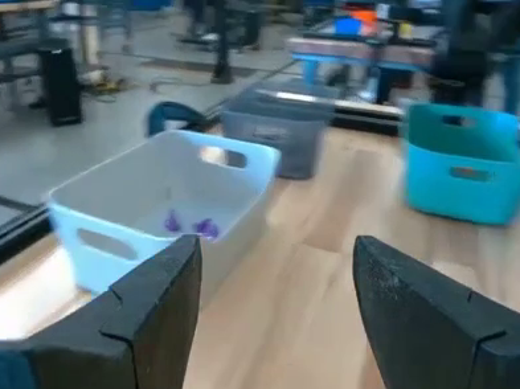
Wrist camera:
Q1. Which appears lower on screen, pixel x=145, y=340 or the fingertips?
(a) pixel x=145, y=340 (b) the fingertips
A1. a

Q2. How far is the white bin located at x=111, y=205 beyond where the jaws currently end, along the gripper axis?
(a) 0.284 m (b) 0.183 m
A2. a

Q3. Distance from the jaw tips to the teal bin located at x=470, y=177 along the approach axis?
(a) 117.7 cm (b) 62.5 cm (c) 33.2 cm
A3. c

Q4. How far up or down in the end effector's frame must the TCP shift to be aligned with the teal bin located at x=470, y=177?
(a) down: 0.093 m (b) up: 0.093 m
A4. a

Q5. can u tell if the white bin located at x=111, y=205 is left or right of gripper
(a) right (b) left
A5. b

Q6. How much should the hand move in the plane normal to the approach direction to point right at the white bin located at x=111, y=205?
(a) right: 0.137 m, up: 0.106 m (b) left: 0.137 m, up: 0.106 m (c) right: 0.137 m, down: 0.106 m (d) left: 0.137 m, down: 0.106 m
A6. d

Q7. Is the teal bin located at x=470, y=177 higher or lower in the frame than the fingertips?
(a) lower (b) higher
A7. b

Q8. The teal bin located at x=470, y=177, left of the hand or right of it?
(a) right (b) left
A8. a

